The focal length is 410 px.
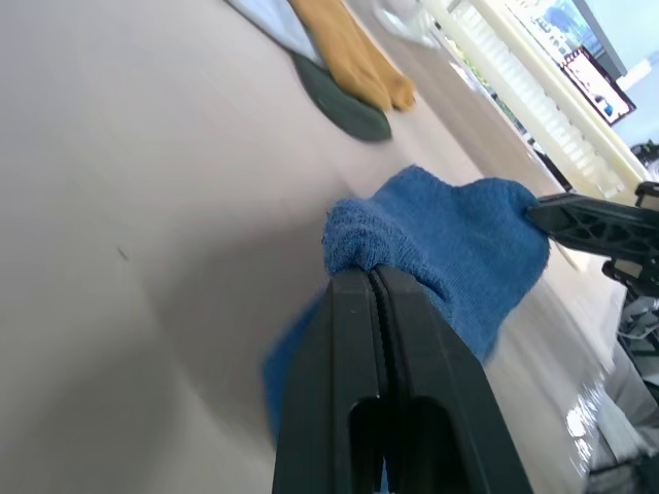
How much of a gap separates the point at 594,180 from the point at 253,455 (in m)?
0.396

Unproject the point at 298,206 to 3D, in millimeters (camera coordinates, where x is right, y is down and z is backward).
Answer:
(-15, -21, -199)

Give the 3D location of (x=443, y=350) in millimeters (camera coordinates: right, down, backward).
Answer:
(18, 16, -65)

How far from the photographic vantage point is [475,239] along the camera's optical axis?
8.03 inches

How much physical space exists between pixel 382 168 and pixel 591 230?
0.131m

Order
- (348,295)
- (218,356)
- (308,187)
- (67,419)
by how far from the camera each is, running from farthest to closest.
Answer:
(308,187) > (218,356) > (67,419) > (348,295)

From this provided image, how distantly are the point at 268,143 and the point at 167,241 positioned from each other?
9.2 centimetres

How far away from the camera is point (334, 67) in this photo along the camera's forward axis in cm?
28.8

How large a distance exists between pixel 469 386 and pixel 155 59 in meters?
0.203

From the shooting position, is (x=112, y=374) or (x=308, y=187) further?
(x=308, y=187)

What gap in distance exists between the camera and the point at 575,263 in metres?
0.441

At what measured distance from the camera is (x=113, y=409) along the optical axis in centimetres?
10.4

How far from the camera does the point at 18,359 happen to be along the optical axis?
0.320 feet

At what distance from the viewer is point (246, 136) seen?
20.4 centimetres

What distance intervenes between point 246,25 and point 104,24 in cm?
11.1

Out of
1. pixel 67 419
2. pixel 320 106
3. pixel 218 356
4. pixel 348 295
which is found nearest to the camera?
pixel 348 295

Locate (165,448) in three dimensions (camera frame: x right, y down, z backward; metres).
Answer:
(-0.043, 0.052, -0.106)

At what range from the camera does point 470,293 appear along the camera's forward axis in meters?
0.185

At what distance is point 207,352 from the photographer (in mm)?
127

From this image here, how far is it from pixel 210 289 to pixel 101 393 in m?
0.047

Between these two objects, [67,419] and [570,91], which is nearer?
[67,419]

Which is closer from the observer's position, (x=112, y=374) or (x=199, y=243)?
(x=112, y=374)

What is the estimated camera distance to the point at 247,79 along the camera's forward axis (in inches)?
9.23
